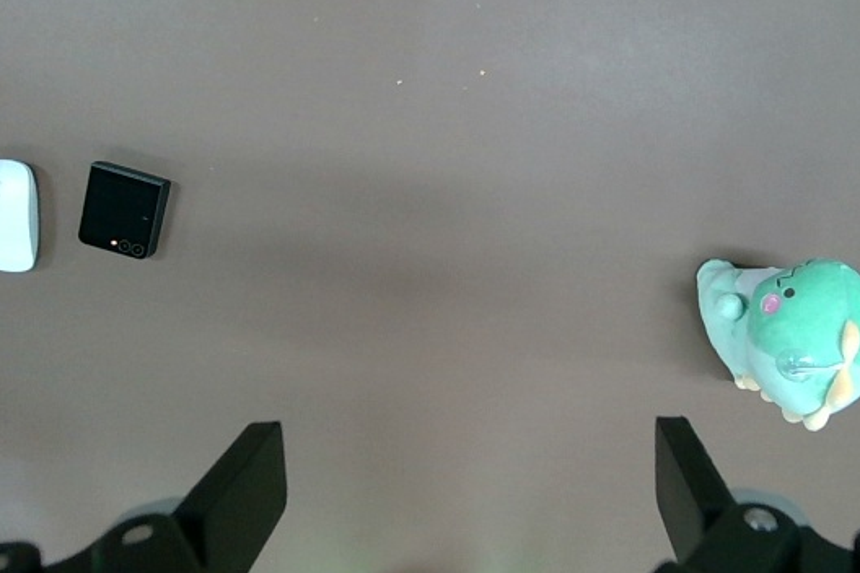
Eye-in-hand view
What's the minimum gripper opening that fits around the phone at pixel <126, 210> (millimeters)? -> about 77 mm
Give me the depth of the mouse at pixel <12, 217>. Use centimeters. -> about 60.7 cm
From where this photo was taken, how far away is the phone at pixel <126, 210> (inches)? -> about 24.2 in
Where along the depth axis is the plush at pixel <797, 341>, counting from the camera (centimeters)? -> about 47.5 cm
